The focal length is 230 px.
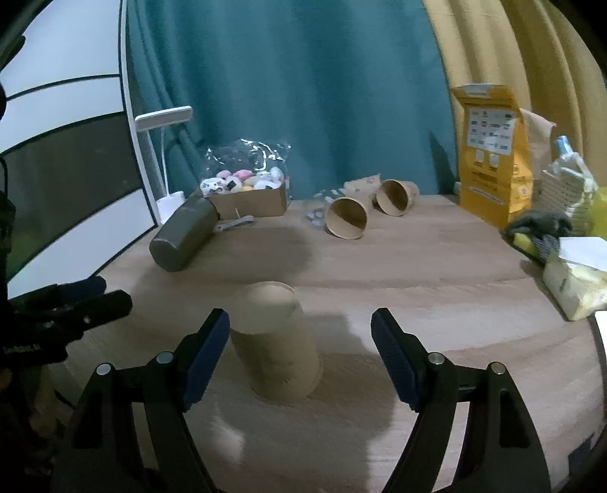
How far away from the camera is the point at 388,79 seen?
1.327 ft

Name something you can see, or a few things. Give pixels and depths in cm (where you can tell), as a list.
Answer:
- yellow bag (493, 159)
- tan paper cup (275, 343): 13.8 cm
- wooden table (436, 281): 25.6 cm

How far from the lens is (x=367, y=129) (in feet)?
1.580

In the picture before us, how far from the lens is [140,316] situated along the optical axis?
274 mm

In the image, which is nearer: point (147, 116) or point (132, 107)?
point (147, 116)

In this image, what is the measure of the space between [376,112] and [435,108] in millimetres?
158

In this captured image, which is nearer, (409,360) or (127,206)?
(409,360)

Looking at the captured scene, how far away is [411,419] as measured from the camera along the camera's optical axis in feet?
0.415

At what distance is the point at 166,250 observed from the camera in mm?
345

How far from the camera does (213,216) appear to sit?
0.455 m

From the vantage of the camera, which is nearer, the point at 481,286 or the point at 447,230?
the point at 481,286

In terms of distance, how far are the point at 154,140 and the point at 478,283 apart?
86.4 cm

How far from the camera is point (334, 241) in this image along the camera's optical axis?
1.267 feet

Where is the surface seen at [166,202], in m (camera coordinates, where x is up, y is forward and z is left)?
(0.133, 0.594, 0.393)

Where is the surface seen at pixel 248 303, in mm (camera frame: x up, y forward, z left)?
(-39, 159, 37)

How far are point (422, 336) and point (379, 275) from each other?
4.32 inches

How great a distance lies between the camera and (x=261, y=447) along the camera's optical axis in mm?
127

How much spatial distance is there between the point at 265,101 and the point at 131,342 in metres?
0.578
